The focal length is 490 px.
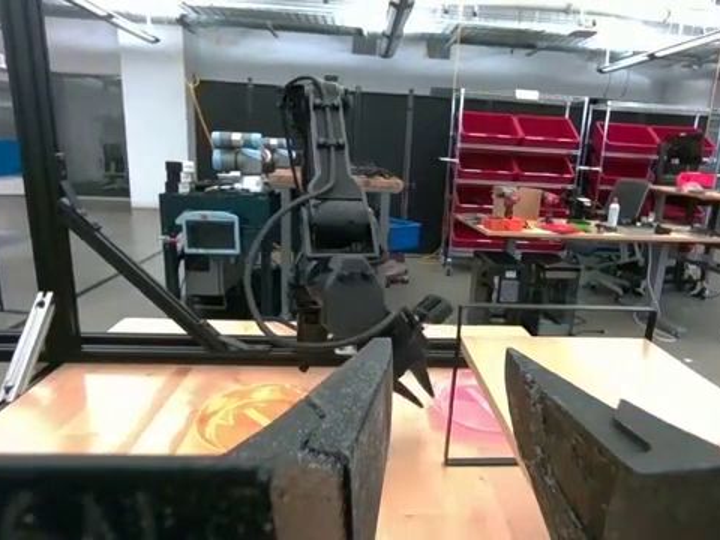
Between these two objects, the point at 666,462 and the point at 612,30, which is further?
the point at 612,30

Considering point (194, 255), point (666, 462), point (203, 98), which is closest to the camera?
point (666, 462)

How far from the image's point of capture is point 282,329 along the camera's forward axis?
0.817m

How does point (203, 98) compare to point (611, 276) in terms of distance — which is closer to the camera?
point (611, 276)

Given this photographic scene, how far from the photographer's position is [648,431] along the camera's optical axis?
0.062 m

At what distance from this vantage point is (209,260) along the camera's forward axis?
2.780 meters

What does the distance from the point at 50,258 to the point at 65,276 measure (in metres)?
0.030

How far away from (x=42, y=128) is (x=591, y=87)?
5113mm

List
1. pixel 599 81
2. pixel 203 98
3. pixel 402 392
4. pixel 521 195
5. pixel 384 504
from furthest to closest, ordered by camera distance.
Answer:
pixel 599 81 > pixel 203 98 > pixel 521 195 > pixel 402 392 > pixel 384 504

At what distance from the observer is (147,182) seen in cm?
513.3

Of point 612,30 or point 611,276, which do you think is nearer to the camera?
point 611,276

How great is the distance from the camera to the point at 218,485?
0.120 feet

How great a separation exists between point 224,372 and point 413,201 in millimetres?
4009

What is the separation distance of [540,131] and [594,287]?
133.6 centimetres

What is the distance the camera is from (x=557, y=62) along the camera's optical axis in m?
4.645

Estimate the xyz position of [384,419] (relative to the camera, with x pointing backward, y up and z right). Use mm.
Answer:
(-89, -27, 5)

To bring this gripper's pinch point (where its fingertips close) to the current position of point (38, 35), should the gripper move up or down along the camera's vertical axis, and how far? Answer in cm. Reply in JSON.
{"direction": "up", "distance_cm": 30.8}

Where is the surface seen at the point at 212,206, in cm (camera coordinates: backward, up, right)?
(-263.9, 33.9, -78.1)

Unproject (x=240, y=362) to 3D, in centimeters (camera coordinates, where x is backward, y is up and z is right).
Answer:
(-71.6, -13.4, -17.2)

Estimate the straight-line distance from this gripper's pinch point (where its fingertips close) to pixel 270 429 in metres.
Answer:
0.051

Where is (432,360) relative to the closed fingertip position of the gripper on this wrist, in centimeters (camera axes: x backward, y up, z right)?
(-60.9, -11.6, 9.1)

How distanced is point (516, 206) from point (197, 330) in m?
2.762

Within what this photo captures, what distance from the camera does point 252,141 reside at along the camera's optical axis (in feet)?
8.815

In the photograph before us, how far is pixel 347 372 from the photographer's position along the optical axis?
8.7 centimetres

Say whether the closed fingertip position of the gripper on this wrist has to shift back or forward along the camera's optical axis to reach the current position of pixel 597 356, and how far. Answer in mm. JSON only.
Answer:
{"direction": "forward", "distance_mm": 315}

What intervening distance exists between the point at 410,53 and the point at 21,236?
3.850m

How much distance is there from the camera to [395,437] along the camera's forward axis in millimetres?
549
